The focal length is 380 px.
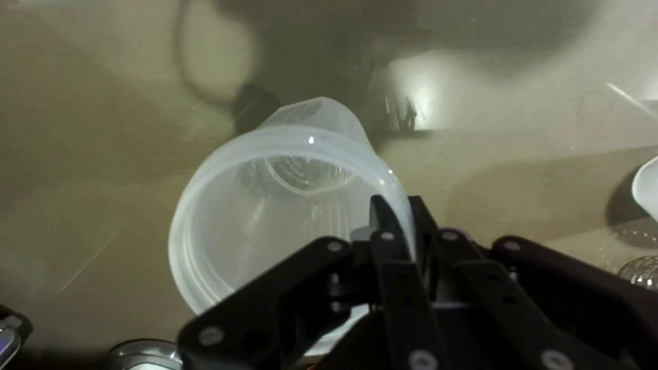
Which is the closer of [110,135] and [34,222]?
[110,135]

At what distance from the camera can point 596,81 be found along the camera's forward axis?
11.54 inches

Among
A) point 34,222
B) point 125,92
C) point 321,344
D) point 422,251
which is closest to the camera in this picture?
point 321,344

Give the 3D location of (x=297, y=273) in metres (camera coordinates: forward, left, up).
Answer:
(0.106, 0.009, -0.024)

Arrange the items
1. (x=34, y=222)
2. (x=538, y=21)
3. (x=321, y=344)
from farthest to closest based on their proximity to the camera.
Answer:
(x=34, y=222), (x=538, y=21), (x=321, y=344)

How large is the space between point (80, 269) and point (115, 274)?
4.3 centimetres

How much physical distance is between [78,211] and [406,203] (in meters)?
0.387

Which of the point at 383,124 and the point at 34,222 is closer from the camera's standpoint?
the point at 383,124

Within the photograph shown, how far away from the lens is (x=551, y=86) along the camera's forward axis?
0.976 feet

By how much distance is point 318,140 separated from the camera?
0.480 feet

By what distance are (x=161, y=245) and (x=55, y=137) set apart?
145 millimetres

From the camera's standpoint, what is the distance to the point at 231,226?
0.659ft

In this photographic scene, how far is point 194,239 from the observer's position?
173 millimetres

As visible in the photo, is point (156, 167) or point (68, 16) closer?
point (68, 16)

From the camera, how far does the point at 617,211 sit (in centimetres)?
34.6

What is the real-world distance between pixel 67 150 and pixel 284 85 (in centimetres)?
22.7

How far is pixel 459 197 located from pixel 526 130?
0.264 feet

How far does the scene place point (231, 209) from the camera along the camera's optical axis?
0.664 feet

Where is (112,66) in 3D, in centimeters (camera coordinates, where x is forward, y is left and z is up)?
(32.0, 18.5, 10.2)

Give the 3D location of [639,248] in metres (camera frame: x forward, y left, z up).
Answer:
(0.363, -0.296, -0.060)

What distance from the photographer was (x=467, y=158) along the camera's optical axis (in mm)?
333

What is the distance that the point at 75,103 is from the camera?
340mm
